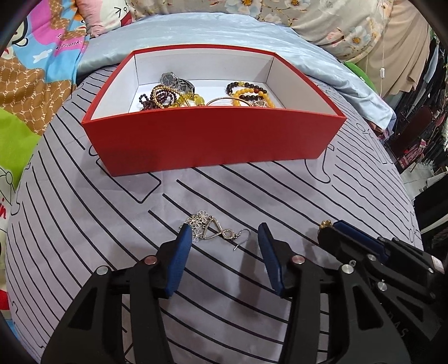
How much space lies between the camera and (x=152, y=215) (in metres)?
0.127

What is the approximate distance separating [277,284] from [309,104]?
0.203m

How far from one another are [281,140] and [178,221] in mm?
110

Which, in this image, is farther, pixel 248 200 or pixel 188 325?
pixel 248 200

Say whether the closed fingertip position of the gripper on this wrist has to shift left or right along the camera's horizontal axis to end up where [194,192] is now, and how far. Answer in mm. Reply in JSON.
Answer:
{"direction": "left", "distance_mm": 25}

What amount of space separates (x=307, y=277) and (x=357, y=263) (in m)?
0.053

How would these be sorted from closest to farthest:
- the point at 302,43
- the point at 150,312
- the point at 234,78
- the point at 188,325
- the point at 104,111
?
the point at 150,312
the point at 188,325
the point at 104,111
the point at 234,78
the point at 302,43

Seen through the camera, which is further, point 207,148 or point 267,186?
point 267,186

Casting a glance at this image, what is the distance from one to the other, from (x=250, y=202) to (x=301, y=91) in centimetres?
16.7

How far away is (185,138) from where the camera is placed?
12.1cm

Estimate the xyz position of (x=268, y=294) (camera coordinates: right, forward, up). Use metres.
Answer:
(0.033, 0.107, -0.085)

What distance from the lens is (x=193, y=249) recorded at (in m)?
0.120

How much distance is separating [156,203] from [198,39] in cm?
40.1

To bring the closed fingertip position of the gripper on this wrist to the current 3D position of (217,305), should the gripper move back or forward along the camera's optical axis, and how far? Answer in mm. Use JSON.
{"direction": "back", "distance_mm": 31}

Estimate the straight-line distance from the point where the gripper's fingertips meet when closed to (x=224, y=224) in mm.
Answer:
3

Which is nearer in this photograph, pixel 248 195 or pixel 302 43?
pixel 248 195

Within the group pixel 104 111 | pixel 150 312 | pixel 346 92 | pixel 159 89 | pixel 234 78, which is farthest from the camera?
pixel 346 92

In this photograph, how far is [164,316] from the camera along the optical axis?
8.9 centimetres

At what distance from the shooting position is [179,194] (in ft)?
0.460

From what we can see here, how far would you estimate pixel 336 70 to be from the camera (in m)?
0.440

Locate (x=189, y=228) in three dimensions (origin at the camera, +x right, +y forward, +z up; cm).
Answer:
(-2.4, 11.2, -3.1)

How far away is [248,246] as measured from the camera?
12.6 cm

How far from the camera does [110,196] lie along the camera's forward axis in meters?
0.127

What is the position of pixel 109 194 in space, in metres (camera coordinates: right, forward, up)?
(-0.102, 0.128, -0.011)

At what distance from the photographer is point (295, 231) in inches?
5.42

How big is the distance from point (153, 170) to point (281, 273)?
0.129 metres

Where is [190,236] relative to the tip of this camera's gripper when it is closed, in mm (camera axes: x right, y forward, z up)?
(-23, -14, -4)
